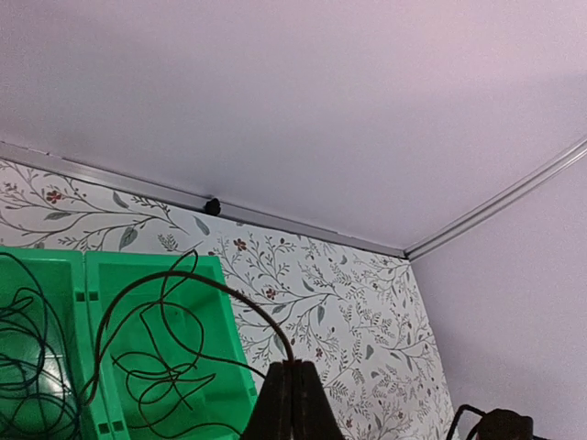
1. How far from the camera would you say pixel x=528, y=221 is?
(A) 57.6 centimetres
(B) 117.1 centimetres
(A) 57.6 centimetres
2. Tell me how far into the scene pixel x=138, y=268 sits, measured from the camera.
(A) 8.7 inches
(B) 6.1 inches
(A) 8.7 inches
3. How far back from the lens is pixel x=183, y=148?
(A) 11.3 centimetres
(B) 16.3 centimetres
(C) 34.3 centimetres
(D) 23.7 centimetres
(C) 34.3 centimetres
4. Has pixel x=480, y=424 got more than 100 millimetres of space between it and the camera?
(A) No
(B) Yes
(B) Yes
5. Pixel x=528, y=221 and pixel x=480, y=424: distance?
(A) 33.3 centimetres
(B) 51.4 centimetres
(B) 51.4 centimetres
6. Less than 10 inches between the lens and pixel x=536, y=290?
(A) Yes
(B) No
(B) No
